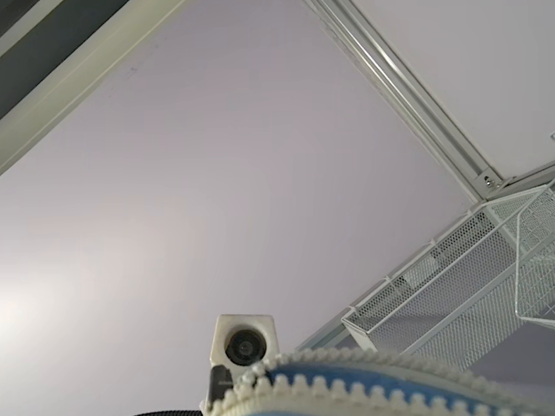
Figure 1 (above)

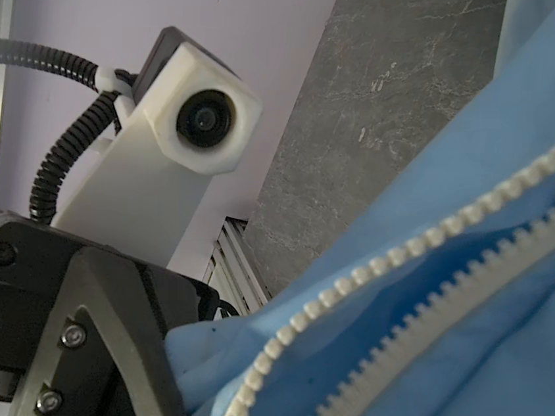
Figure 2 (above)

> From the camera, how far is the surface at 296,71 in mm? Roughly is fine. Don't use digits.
Six hundred seventy-two millimetres.
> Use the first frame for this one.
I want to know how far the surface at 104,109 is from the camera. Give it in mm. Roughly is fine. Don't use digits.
Seven hundred forty-six millimetres.
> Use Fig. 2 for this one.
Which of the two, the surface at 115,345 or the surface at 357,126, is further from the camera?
The surface at 357,126.
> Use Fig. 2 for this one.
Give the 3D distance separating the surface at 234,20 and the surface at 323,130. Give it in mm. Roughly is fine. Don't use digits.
One hundred ninety-three millimetres.
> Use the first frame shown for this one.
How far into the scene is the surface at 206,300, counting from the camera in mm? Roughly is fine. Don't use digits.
Six hundred ninety-one millimetres.
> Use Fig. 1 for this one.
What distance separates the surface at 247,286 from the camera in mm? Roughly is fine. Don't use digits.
Six hundred ninety-five millimetres.
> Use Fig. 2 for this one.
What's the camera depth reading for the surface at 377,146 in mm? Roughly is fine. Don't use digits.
Four hundred seventy-five millimetres.
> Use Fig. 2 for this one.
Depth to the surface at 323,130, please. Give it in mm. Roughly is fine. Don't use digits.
Five hundred sixty-five millimetres.
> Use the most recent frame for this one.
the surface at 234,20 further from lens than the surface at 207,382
Yep.
